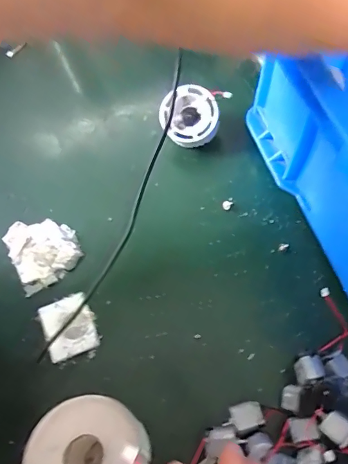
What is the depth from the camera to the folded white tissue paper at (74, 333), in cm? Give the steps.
Opposite edges: (56, 301), (78, 354)
True size across the view ≈ 4.5 cm
Apparent size = √((78 − 56)² + (354 − 301)²) = 57 px
Focal length ≈ 420 px
Depth = focal length × true size / apparent size = 420 × 4.5 / 57 = 33.2 cm
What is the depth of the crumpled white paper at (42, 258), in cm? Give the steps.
Opposite edges: (16, 221), (44, 288)
True size across the view ≈ 6.2 cm
Apparent size = √((44 − 16)² + (288 − 221)²) = 73 px
Depth = focal length × true size / apparent size = 420 × 6.2 / 73 = 35.7 cm
